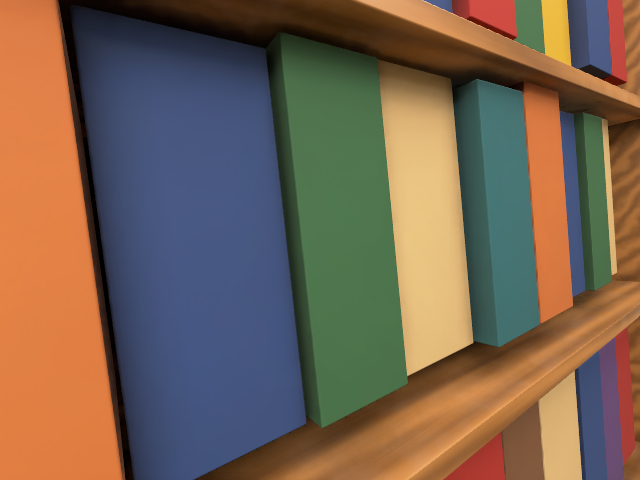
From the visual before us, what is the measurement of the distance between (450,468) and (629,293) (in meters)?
0.672

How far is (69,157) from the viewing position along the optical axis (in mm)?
174

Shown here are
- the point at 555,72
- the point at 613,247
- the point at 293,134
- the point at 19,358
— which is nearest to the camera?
the point at 19,358

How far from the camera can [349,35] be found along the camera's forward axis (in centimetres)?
28.8

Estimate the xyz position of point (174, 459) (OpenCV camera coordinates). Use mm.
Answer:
(-98, 148, 220)

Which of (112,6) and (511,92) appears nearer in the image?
(112,6)

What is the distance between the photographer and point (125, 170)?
208 millimetres

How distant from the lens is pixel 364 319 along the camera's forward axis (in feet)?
0.971

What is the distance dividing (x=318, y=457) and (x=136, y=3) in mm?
389

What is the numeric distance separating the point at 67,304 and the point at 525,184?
1.609 feet

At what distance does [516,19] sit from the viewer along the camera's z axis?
18.75 inches

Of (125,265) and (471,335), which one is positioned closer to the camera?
(125,265)

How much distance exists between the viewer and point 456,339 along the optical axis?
0.389 metres

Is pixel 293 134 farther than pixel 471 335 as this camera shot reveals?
No

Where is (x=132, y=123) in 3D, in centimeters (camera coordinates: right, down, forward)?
(-12.0, -7.5, 21.0)

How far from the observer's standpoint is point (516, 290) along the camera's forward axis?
41.2 centimetres

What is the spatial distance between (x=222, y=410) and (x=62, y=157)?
0.628 feet

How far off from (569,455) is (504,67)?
1.929 ft

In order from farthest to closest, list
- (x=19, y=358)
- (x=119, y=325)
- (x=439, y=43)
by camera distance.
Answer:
(x=439, y=43) → (x=119, y=325) → (x=19, y=358)

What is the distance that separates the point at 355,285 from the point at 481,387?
232mm

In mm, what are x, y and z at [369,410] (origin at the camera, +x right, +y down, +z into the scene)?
(55, 191, 367)

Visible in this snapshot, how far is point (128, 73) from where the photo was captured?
0.210 metres

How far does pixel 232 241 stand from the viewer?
245mm
